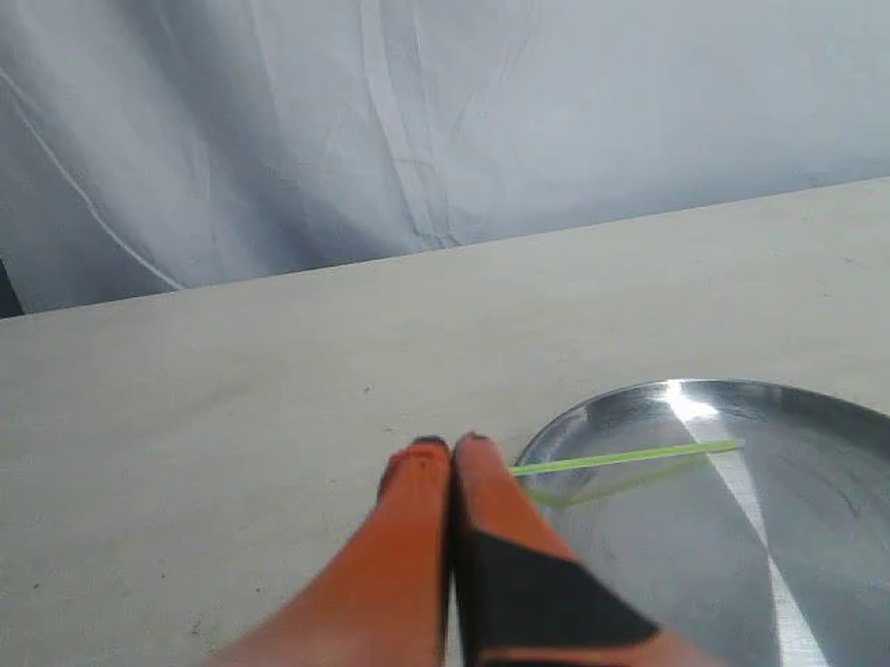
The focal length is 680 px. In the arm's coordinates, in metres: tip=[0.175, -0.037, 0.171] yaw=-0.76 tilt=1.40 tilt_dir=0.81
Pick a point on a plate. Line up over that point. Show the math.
Plate: pixel (821, 557)
Going straight down, the gripper lands: below the image
Offset right in the image ≈ 0.176 m
Offset up in the image ≈ 0.138 m
Image right, in the arm's axes = (cos(yaw), sin(yaw)) = (cos(-0.76), sin(-0.76)) = (0.725, -0.689)
Image up, in the arm's axes = (-sin(yaw), cos(yaw)) = (0.689, 0.725)
Move = offset right · image right + offset up · image up = 0.176 · (0.725, -0.689) + 0.138 · (0.689, 0.725) = (0.223, -0.021) m
Goal = tip + move = (0.175, -0.037) + (0.223, -0.021) = (0.398, -0.058) m
Length of the move = √(0.223² + (-0.021)²) = 0.224 m
Lined up before the move (within 0.02 m)? 0.224 ≥ 0.02, so no
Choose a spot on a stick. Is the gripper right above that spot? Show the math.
Stick: pixel (626, 456)
Going straight down, the gripper lands: below the image
Offset right in the image ≈ 0.102 m
Offset up in the image ≈ 0.212 m
Image right, in the arm's axes = (cos(yaw), sin(yaw)) = (cos(-0.76), sin(-0.76)) = (0.725, -0.689)
Image up, in the arm's axes = (-sin(yaw), cos(yaw)) = (0.689, 0.725)
Move = offset right · image right + offset up · image up = 0.102 · (0.725, -0.689) + 0.212 · (0.689, 0.725) = (0.220, 0.083) m
Goal = tip + move = (0.175, -0.037) + (0.220, 0.083) = (0.395, 0.046) m
Length of the move = √(0.220² + 0.083²) = 0.235 m
Lined up (within 0.02 m)? 0.235 ≥ 0.02, so no
